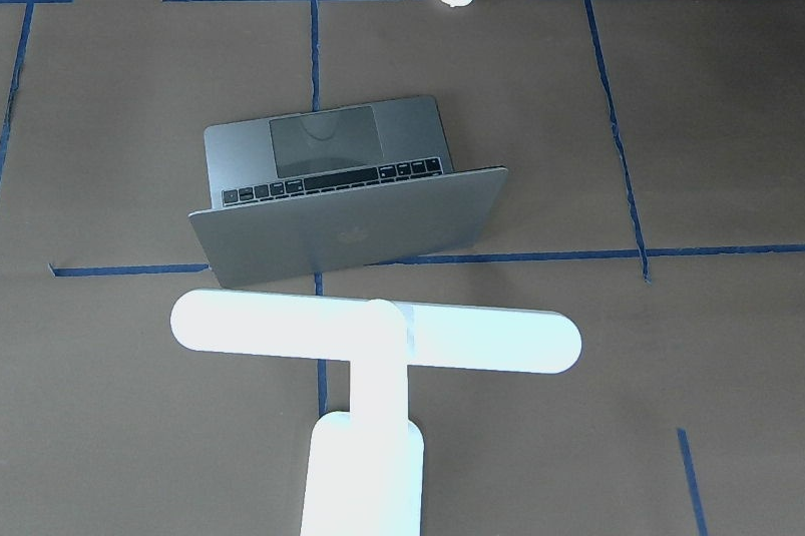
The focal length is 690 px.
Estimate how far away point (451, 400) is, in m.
0.777
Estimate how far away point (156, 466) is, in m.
0.737
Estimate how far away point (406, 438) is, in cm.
42.8
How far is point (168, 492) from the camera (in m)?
0.728
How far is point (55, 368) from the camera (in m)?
0.775
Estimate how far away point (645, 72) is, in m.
0.970
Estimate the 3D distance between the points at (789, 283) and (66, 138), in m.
0.922
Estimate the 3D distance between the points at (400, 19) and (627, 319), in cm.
50.2
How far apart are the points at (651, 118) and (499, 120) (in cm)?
20.9
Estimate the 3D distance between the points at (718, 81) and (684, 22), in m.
0.107
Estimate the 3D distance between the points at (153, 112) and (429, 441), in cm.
53.7
